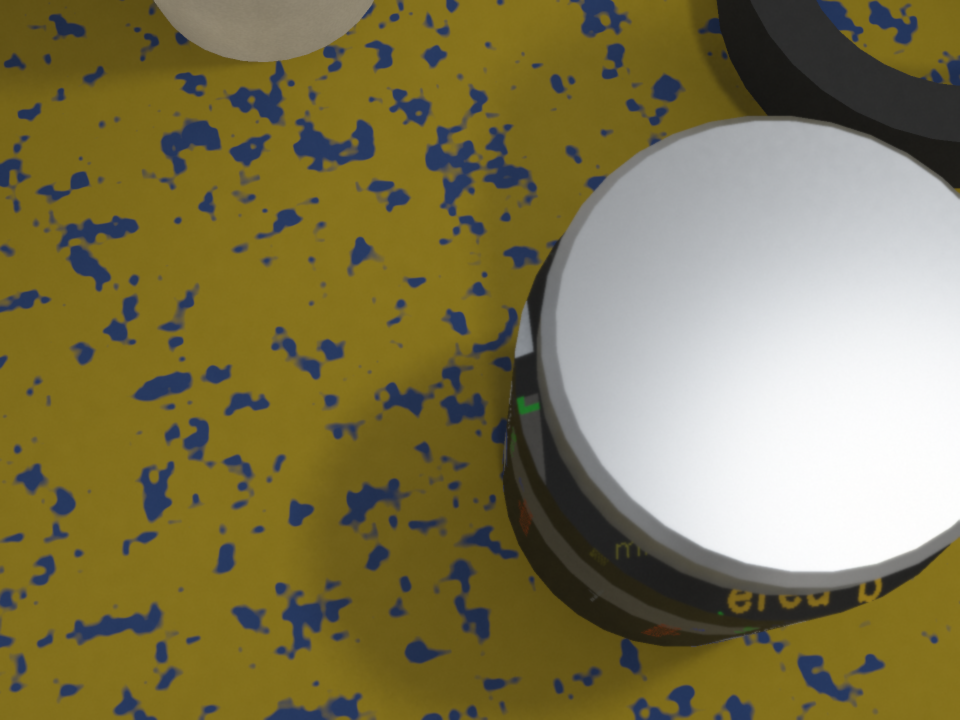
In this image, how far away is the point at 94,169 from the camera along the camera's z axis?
281 mm

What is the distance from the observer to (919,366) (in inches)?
6.10

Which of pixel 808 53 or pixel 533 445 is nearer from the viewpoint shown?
pixel 533 445

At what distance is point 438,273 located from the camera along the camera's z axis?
0.896ft

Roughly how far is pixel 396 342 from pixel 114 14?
11.7 centimetres

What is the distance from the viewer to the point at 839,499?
15.0cm

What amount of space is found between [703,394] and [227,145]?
170 mm

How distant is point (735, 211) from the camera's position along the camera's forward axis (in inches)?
6.36

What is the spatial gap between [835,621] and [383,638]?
0.10m

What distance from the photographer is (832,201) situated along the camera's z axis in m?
0.16

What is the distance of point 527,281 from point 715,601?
124mm

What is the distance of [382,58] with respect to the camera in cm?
29.0

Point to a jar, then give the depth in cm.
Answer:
[741,384], 15.4 cm

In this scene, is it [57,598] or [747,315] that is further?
[57,598]

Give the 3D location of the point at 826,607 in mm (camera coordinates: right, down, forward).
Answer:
(51, 36, 164)

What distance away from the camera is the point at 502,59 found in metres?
0.29

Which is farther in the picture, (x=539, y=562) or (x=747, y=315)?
(x=539, y=562)

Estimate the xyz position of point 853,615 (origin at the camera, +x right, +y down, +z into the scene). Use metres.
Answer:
(0.083, 0.057, 0.250)
